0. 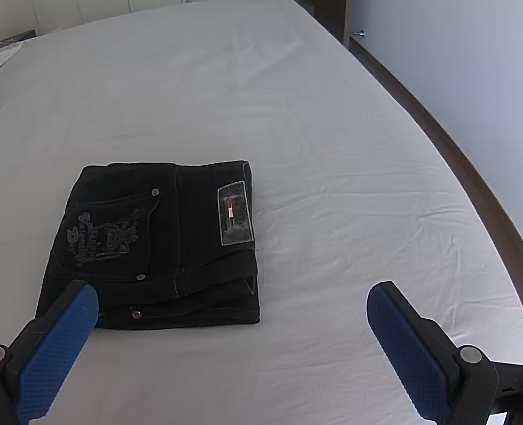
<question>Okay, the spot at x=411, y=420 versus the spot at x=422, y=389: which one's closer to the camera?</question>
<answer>The spot at x=422, y=389.</answer>
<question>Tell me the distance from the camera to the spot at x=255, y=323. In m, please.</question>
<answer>Approximately 0.360 m.</answer>
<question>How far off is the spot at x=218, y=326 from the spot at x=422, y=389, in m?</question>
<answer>Approximately 0.304 m.</answer>
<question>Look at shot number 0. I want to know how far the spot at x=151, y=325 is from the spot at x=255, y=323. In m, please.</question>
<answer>Approximately 0.119 m.</answer>
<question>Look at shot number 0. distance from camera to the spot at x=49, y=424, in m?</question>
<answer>Approximately 0.260 m.</answer>
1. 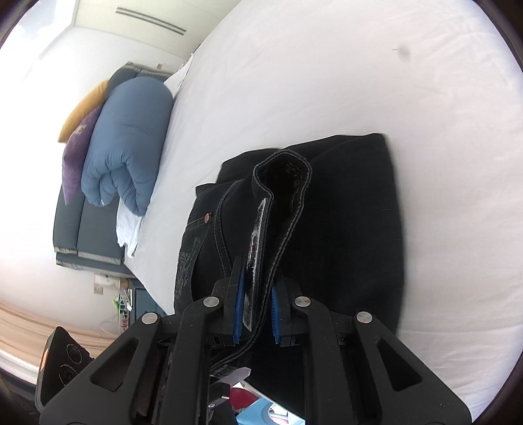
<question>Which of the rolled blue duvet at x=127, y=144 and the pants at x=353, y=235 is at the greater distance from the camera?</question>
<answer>The rolled blue duvet.</answer>
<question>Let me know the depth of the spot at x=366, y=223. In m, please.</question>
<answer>Approximately 0.146 m.</answer>
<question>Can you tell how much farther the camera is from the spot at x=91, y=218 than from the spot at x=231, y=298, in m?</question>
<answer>Approximately 1.191 m.</answer>
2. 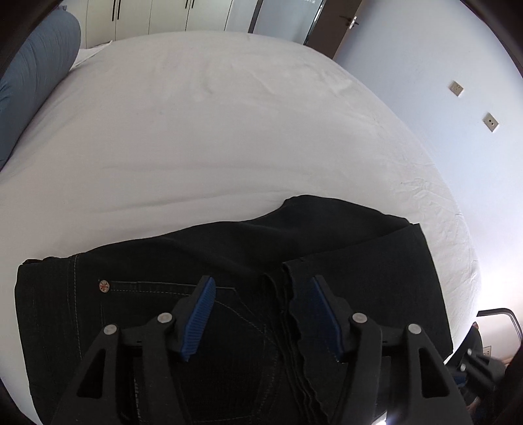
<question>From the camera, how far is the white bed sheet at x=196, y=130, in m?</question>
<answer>Approximately 0.242 m.</answer>
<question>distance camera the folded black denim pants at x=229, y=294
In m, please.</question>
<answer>Approximately 0.151 m.</answer>
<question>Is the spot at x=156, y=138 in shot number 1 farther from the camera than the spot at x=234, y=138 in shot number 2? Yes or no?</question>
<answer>Yes.</answer>
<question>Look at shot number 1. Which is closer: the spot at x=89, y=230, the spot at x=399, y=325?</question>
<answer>The spot at x=399, y=325.</answer>
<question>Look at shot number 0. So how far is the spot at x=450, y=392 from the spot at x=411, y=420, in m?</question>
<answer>Approximately 0.291 m.</answer>
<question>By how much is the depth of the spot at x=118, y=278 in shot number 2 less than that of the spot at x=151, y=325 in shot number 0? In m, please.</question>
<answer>0.220 m.</answer>
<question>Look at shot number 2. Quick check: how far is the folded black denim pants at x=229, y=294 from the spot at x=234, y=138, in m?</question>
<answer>Approximately 0.197 m.</answer>
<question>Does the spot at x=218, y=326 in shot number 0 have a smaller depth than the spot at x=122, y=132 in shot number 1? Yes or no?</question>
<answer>Yes.</answer>
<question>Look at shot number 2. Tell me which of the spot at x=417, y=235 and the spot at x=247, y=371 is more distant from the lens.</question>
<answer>The spot at x=417, y=235.</answer>
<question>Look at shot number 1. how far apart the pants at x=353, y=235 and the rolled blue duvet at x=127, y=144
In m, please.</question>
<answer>Approximately 0.913 m.</answer>
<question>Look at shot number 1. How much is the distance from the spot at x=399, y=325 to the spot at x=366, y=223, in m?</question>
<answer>Approximately 0.088 m.</answer>
